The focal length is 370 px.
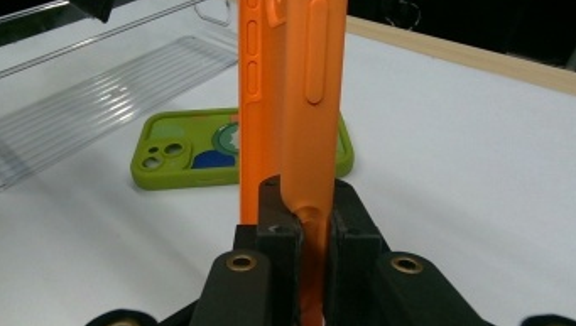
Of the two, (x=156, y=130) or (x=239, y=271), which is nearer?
(x=239, y=271)

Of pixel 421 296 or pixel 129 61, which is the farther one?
pixel 129 61

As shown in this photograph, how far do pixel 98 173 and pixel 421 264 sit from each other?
0.24 meters

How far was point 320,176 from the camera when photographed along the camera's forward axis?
0.08 metres

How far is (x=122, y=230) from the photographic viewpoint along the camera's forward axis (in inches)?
8.55

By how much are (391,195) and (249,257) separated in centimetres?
17.9

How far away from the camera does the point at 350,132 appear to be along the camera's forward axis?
0.926 ft

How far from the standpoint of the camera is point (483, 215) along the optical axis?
22.3 centimetres

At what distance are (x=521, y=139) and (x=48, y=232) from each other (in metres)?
0.33

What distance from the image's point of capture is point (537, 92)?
318 mm

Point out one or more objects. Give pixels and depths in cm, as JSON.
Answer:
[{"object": "case", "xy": [293, 83], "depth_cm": 7.4}]

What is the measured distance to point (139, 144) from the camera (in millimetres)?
258

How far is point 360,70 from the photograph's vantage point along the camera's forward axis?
1.151 feet

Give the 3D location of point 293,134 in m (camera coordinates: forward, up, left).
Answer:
(0.078, 0.006, -0.001)

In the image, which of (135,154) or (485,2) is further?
(485,2)

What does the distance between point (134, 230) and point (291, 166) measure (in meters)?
0.17

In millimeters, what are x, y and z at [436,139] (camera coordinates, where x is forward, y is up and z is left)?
(275, 17, -108)

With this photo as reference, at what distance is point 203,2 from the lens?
371 millimetres
